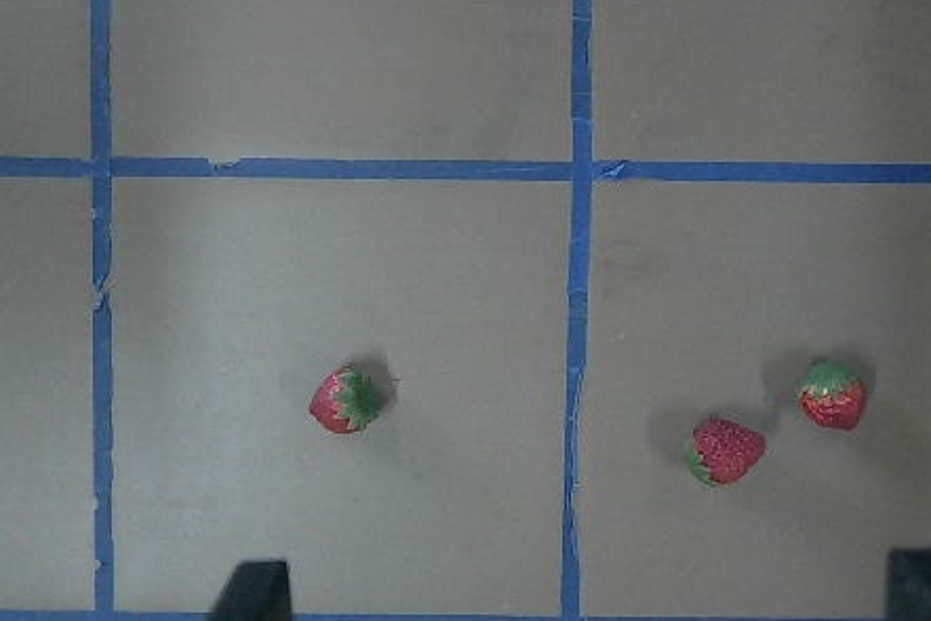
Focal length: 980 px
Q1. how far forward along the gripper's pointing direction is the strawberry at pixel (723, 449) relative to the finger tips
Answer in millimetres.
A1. 311 millimetres

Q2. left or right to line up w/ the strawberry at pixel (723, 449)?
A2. right

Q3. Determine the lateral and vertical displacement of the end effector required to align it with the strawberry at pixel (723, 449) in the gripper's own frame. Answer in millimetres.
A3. right: 90 millimetres; down: 84 millimetres

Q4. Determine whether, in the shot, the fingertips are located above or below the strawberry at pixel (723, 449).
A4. below

